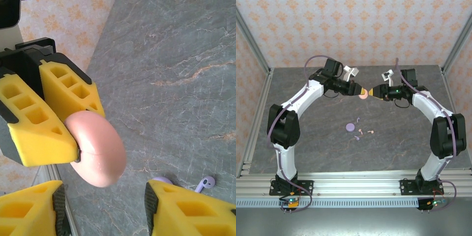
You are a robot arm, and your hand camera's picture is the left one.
### L/R offset to the pink case at (x=97, y=150) from the tips? Reply in plain English.
About 0.4 cm left.

### As viewed from the wrist camera, by how much is the pink case at (x=97, y=150) above or below the gripper's line? Reply in plain English.
Go 1.2 cm up.

### How far sideways must you move the gripper to be aligned with the lavender earbud at (x=205, y=182)? Reply in plain English.
My estimate is 12.6 cm right.

